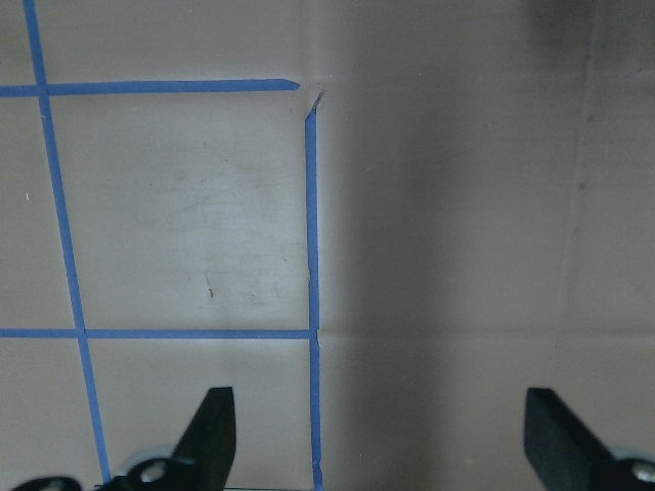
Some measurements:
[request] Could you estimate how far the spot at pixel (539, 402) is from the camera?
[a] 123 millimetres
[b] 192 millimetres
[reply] a
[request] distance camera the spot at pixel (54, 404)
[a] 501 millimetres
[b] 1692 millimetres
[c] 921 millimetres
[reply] a
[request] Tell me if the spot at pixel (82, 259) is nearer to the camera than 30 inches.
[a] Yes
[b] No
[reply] a
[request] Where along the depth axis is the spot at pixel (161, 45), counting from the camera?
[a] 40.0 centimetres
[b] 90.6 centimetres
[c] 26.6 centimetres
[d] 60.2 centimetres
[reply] a
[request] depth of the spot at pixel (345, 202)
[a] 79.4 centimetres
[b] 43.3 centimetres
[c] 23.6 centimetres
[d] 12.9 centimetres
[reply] b
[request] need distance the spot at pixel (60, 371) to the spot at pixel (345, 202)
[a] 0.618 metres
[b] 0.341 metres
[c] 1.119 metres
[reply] b
